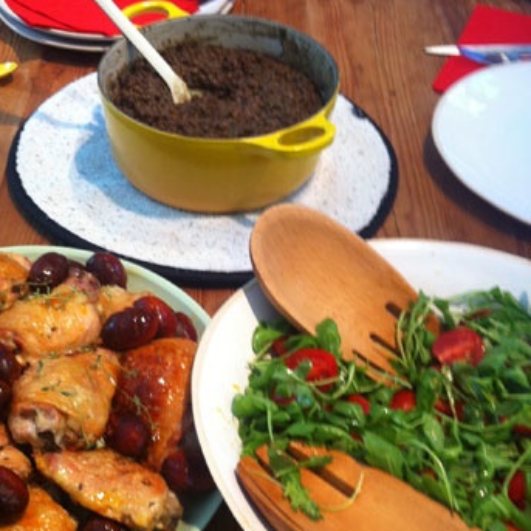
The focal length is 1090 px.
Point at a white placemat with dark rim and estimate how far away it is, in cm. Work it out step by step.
Position in the image: (166, 234)
Endpoints: (11, 184), (392, 200)
Apparent size = √((392 - 11)² + (200 - 184)²) = 381 px
True size ≈ 34.6 cm
Depth = focal length · true size / apparent size = 1090 · 34.6 / 381 = 99.0 cm
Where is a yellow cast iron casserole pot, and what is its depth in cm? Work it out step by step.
Position in the image: (228, 155)
Endpoints: (113, 155), (336, 87)
Apparent size = √((336 - 113)² + (155 - 87)²) = 233 px
True size ≈ 20.0 cm
Depth = focal length · true size / apparent size = 1090 · 20.0 / 233 = 93.6 cm
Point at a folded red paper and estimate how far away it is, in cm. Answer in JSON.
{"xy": [71, 8], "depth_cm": 115.4}
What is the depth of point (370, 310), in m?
0.815
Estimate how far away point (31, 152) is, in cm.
103.2
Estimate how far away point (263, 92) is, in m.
0.979
